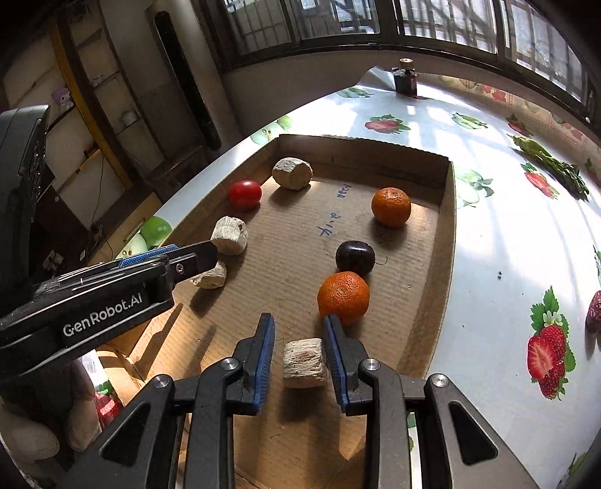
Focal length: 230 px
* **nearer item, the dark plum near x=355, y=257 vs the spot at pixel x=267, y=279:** the dark plum near x=355, y=257
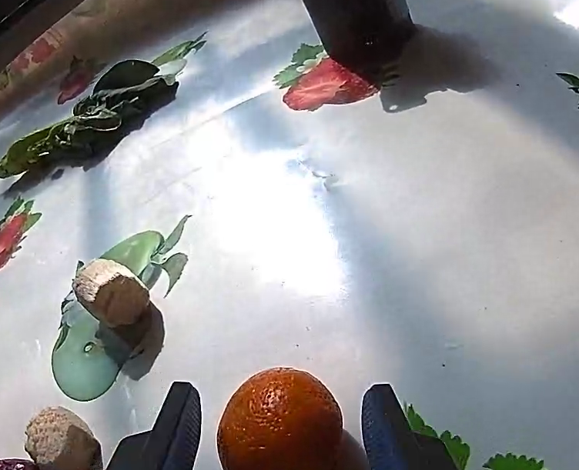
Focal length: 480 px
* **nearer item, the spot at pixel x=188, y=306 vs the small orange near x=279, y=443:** the small orange near x=279, y=443
